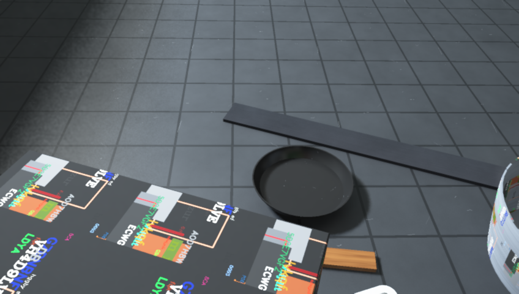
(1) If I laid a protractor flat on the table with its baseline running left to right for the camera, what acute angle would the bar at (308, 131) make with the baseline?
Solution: 20°
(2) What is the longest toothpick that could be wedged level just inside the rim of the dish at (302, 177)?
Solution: 91 millimeters
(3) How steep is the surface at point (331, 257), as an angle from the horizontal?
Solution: 0°
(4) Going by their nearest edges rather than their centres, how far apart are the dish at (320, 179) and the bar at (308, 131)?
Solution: 23 millimeters
